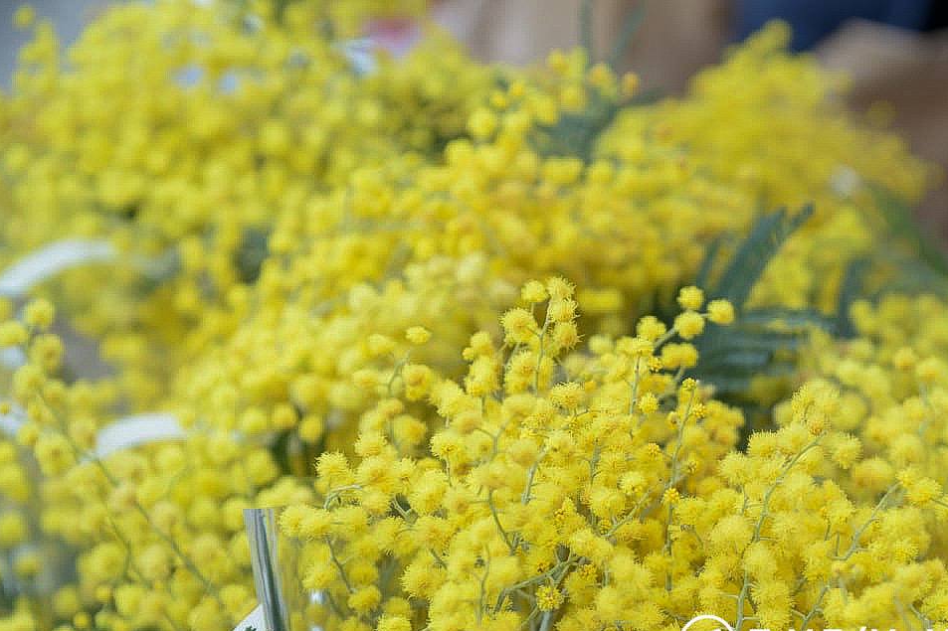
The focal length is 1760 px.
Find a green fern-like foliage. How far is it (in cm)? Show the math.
Location: (750, 326)
Edges: (735, 402), (765, 214)
Size in pixels = sqrt((765 - 735)^2 + (402 - 214)^2) = 190 px
True size: about 7.5 cm
Distance = focal length * true size / size in pixels = 1760 * 7.5 / 190 = 69.5 cm
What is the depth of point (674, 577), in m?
0.56
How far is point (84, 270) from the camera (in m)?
0.83
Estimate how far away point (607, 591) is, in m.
0.54
